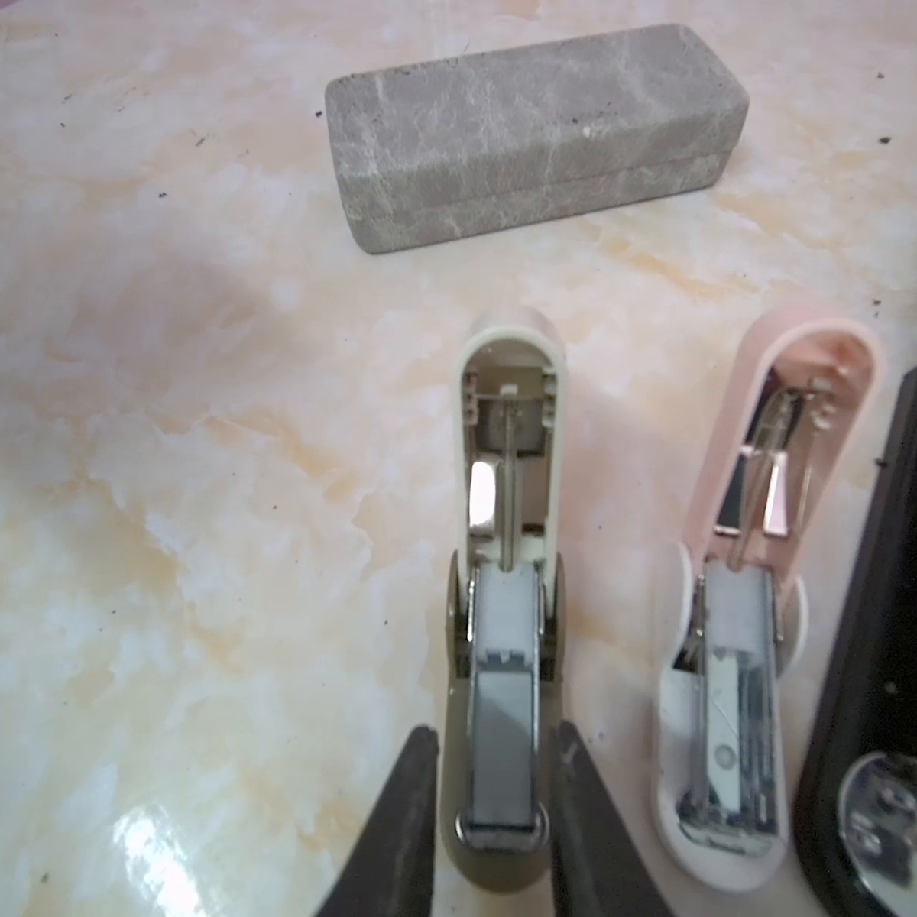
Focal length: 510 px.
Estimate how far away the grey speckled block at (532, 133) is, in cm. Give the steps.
True size ≈ 15.7 cm
Opposite edges: (336, 169), (747, 94)
Apparent size = sqrt((747 - 336)^2 + (169 - 94)^2) = 418 px
Depth = focal length * true size / apparent size = 510 * 15.7 / 418 = 19.2 cm
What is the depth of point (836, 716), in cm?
12.0
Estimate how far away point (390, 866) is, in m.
0.063
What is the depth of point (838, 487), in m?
0.154
